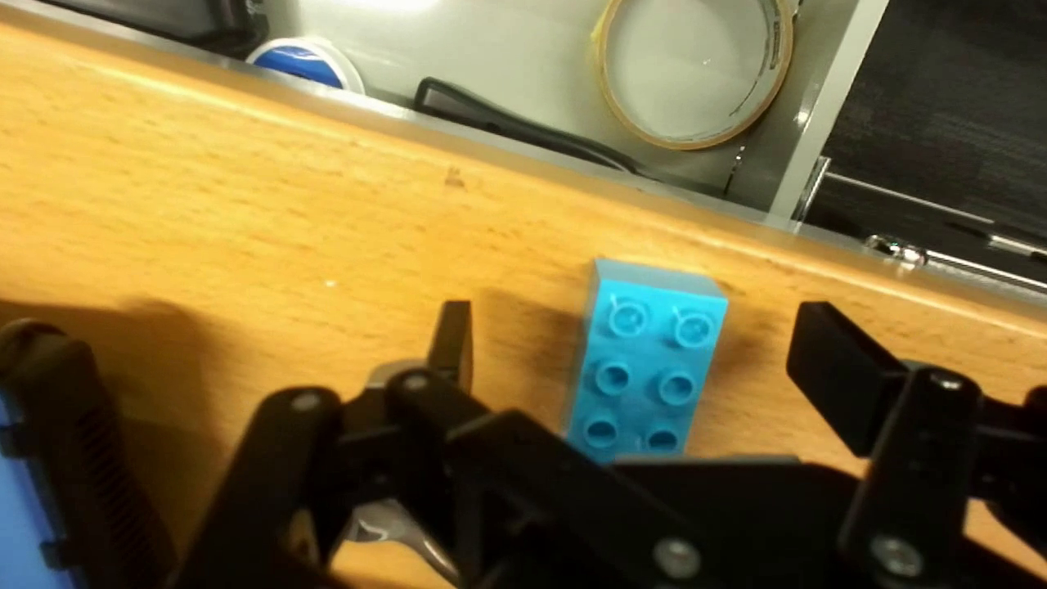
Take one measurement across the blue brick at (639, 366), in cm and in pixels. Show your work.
Real size ≈ 3.6 cm
Edge pixels: (578, 355), (706, 378)
Apparent size = √((706 − 578)² + (378 − 355)²) = 130 px
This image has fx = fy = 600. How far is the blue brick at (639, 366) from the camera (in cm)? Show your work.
Distance = focal length × real size ÷ apparent size = 600 × 3.6 ÷ 130 = 16.6 cm
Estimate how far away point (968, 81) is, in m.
1.033
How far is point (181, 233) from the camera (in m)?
0.177
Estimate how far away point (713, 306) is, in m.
0.162
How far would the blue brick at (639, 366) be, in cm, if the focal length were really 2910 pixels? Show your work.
Distance = focal length × real size ÷ apparent size = 2910 × 3.6 ÷ 130 = 80.6 cm
